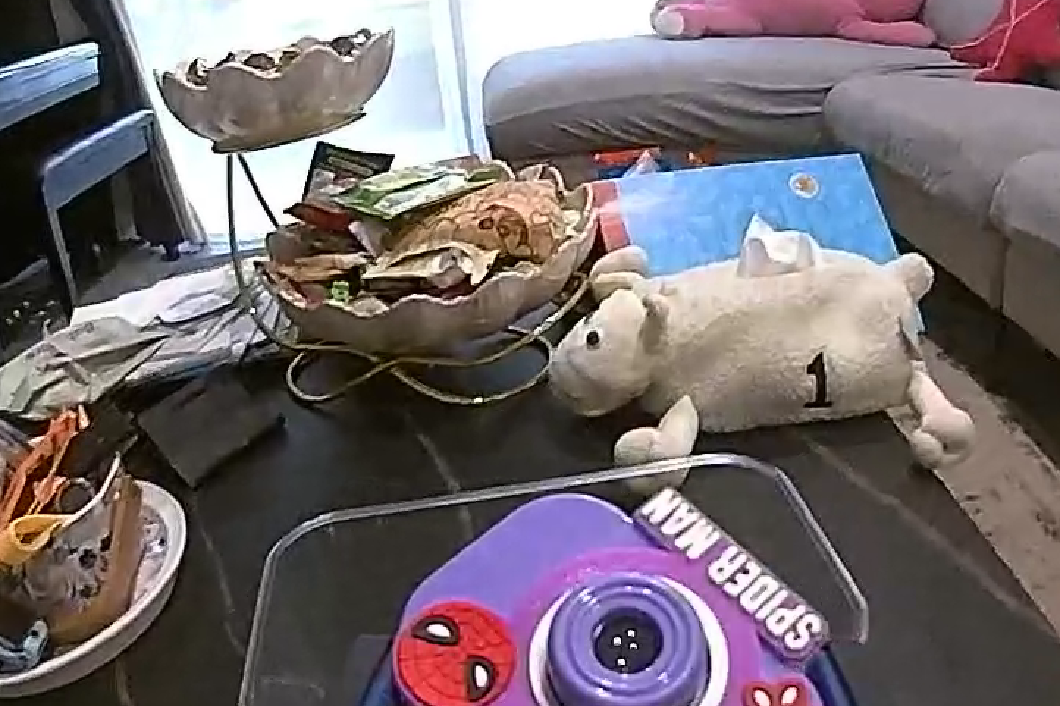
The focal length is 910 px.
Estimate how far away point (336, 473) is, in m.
0.613
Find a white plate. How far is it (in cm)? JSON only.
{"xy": [165, 521], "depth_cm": 53.4}
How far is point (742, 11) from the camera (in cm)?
225.0
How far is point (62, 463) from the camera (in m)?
0.486
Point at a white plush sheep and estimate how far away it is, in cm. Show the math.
Position in the image: (720, 350)
Opposite edges: (554, 353), (919, 355)
Span in pixels = √((919 - 554)² + (355 - 353)²) = 365 px
True span ≈ 25.5 cm
Depth = focal length × true span / span in pixels = 910 × 25.5 / 365 = 63.6 cm
